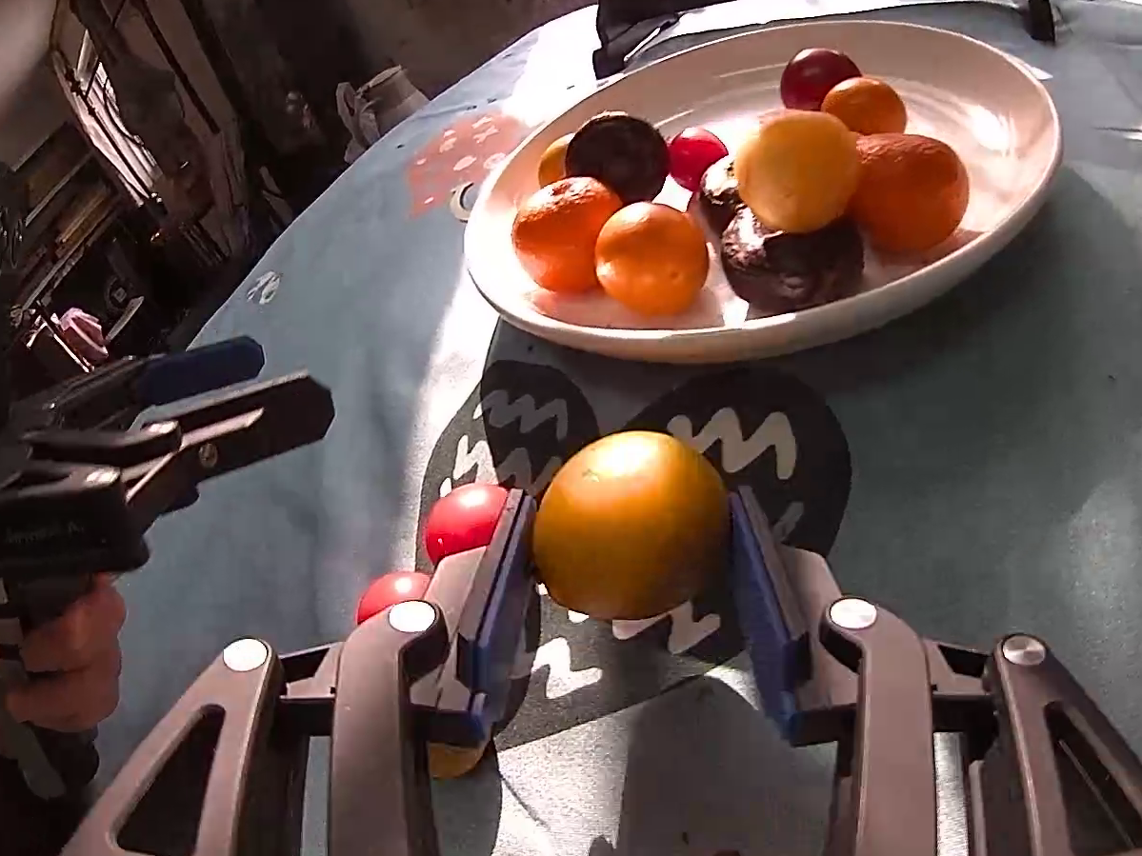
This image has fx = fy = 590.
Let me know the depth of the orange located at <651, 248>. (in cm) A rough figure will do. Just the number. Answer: 18
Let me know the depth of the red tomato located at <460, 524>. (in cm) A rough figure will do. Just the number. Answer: 15
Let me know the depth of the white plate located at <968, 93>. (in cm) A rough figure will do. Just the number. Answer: 22
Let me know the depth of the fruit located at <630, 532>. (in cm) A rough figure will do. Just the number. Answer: 10
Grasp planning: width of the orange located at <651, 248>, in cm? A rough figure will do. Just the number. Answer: 4
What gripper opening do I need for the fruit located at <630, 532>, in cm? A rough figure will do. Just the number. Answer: 4
